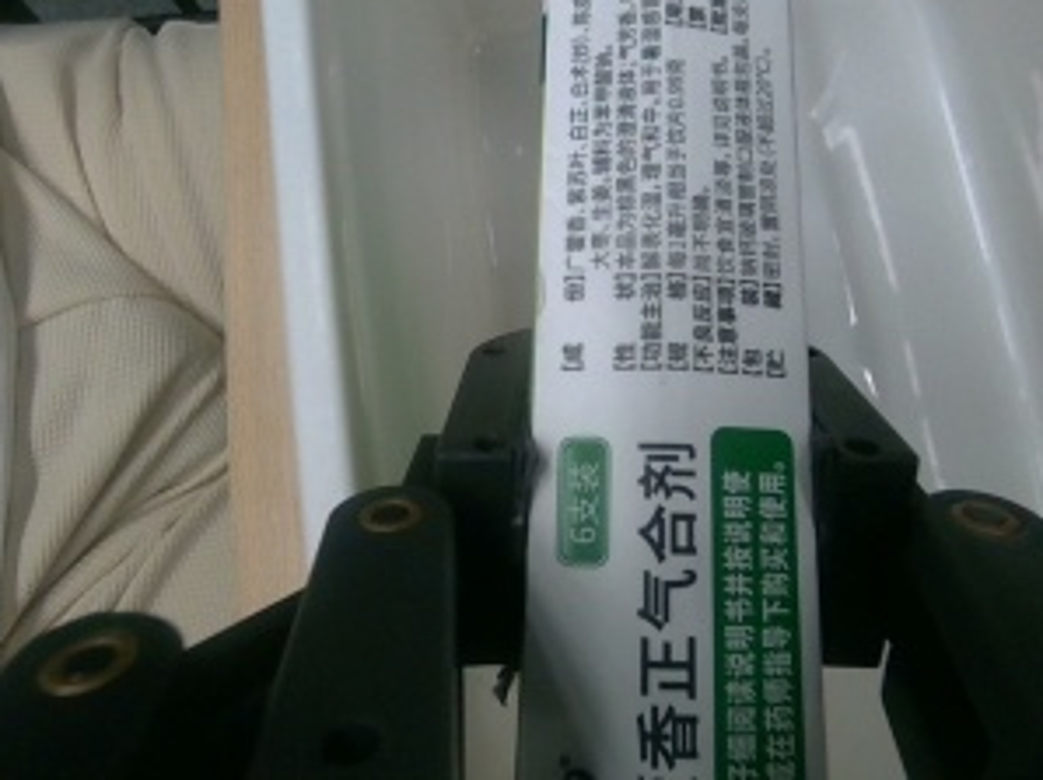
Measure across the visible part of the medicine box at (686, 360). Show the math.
Actual span ≈ 2.9 cm
Endpoints: (533, 360), (806, 360)
Span in the image = 806 - 533 = 273 px
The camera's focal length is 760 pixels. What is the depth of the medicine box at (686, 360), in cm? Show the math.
Depth = focal length * actual span / span in the image = 760 * 2.9 / 273 = 8.1 cm
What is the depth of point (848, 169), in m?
0.24
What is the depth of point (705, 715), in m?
0.07
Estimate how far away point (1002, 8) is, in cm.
24.5
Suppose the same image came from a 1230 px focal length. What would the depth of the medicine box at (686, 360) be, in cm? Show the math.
Depth = focal length * actual span / span in the image = 1230 * 2.9 / 273 = 13.1 cm
